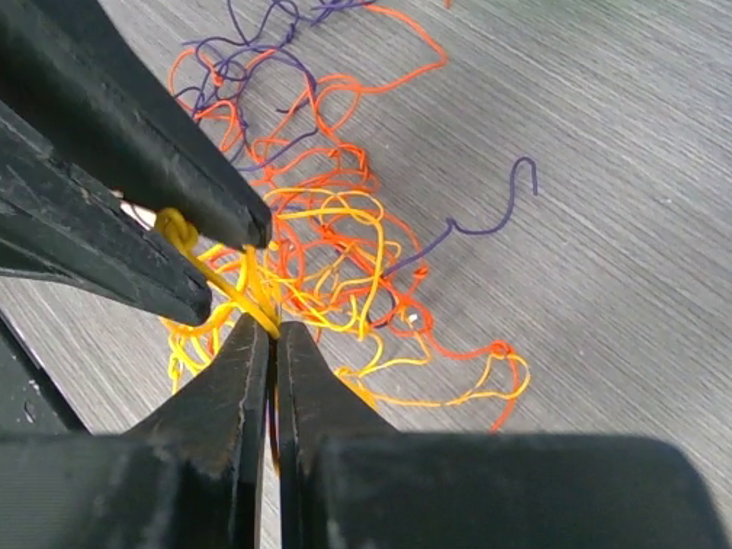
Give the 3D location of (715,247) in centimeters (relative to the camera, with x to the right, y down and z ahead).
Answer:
(15.7, -1.3, 30.7)

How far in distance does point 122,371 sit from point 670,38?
35.2 centimetres

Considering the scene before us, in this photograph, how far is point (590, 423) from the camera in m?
0.310

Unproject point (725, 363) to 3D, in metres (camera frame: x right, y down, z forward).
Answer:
(0.157, 0.039, 0.300)

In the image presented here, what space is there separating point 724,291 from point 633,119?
0.090 meters

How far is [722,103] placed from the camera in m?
0.314

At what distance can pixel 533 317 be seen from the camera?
323mm

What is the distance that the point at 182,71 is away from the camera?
1.303ft

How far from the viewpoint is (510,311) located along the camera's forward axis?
32.5 centimetres

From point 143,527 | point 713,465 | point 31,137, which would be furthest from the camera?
point 713,465

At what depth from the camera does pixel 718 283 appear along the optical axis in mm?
305

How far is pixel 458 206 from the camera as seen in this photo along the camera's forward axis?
13.36 inches

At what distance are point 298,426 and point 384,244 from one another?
0.876 ft

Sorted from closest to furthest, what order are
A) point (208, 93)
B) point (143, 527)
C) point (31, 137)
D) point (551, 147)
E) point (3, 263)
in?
point (143, 527), point (31, 137), point (3, 263), point (551, 147), point (208, 93)

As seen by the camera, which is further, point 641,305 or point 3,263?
point 641,305

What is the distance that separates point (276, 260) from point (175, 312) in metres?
0.253

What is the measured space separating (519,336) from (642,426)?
2.59 inches

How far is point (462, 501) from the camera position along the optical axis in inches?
1.32

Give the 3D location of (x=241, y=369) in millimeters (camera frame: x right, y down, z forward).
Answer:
(-21, 16, 103)

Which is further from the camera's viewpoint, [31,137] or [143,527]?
[31,137]

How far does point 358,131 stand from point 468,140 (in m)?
0.062

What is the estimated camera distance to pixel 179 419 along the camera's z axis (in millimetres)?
82

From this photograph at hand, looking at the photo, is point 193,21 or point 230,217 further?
point 193,21
